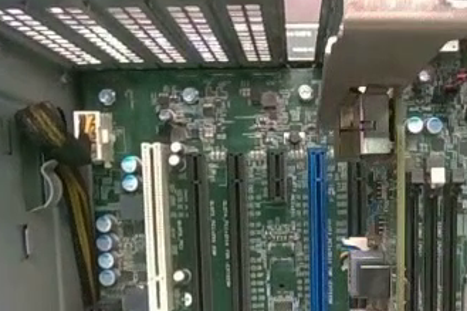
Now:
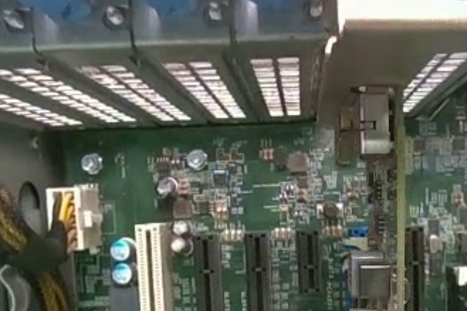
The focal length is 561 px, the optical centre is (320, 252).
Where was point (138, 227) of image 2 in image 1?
[143, 145]
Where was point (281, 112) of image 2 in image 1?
[256, 58]
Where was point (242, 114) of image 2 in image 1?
[225, 57]
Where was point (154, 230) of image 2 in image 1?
[155, 148]
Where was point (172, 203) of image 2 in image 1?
[170, 130]
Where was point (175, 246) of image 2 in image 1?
[172, 161]
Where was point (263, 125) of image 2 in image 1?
[242, 69]
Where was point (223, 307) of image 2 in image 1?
[209, 212]
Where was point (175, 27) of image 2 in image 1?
out of view
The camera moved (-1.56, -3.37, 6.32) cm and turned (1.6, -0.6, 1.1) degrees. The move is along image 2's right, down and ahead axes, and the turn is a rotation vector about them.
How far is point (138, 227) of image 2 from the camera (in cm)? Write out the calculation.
Match in image 1: (143, 145)
Lens distortion: small
Corrected for the turn = (143, 145) rotated by (-1.6, 0.6, -1.1) degrees = (148, 165)
Parallax in y = 165 - 227 = -62 px
Pixels from centre = 165 - 252 = -87 px
Depth = (focal length * move down - pixels from centre * move ahead) / parallax = (561 * (-3.37) - (-87) * 6.32) / (-62) = (-1890.57 - (-549.84)) / (-62) = -1340.73 / (-62) = 21.6 cm
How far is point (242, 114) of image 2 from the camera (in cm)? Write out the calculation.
Match in image 1: (225, 57)
Lens distortion: small
Corrected for the turn = (225, 57) rotated by (-1.6, 0.6, -1.1) degrees = (228, 76)
Parallax in y = 76 - 114 = -38 px
Pixels from centre = 76 - 252 = -176 px
Depth = (focal length * move down - pixels from centre * move ahead) / parallax = (561 * (-3.37) - (-176) * 6.32) / (-38) = (-1890.57 - (-1112.32)) / (-38) = -778.25 / (-38) = 20.5 cm
